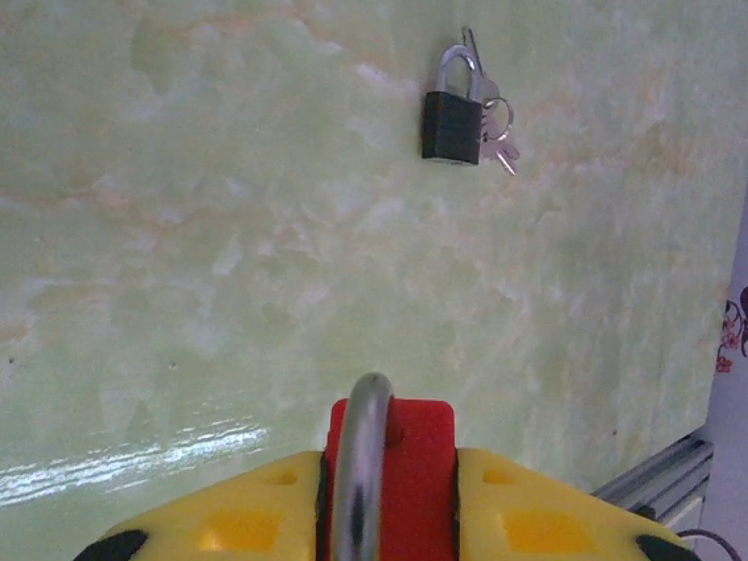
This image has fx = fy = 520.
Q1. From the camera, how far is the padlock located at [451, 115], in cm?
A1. 22.3cm

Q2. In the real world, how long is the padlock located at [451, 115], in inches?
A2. 2.0in

